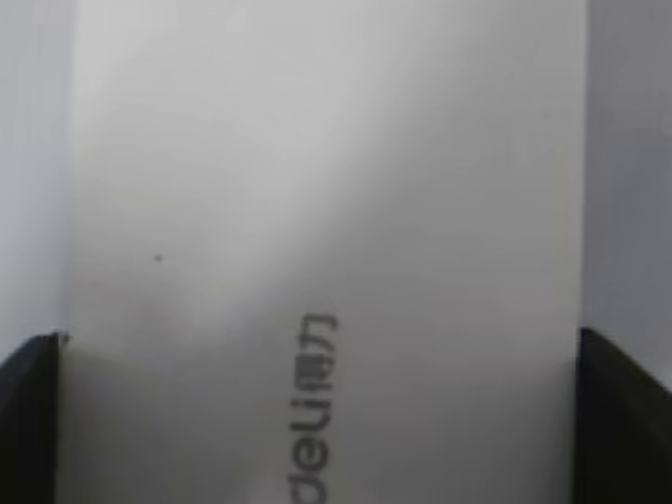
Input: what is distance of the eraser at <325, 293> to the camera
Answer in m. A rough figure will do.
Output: Close to 0.11 m.
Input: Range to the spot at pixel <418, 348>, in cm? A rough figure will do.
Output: Depth: 11 cm.
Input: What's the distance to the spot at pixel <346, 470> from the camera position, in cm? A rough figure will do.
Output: 11 cm from the camera.
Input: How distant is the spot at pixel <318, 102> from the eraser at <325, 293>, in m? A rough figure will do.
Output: Straight line: 0.02 m.
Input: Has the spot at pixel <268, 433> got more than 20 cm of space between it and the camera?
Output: nope
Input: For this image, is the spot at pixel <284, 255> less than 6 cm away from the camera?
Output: nope
